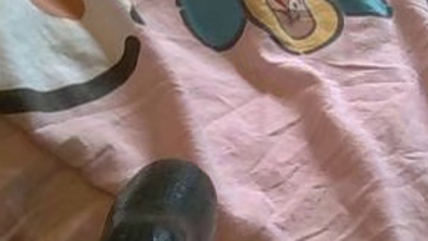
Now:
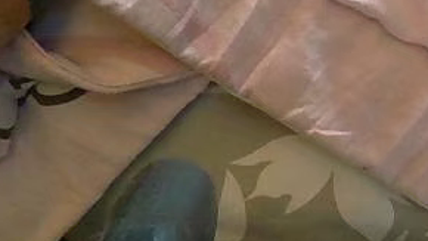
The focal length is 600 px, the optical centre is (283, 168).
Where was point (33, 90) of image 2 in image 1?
out of view
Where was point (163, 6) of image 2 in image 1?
out of view
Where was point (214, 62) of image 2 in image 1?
out of view
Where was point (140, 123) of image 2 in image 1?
out of view
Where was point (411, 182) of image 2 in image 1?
out of view
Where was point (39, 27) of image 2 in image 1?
out of view
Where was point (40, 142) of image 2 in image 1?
out of view
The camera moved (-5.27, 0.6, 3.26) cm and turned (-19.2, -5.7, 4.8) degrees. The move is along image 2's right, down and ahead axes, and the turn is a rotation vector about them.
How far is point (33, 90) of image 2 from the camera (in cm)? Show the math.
Same point in image 1: out of view, so can't triangulate
Depth by eye ≈ 23.9 cm
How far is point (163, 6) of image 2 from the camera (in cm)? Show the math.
Same point in image 1: out of view, so can't triangulate
Depth by eye ≈ 21.5 cm
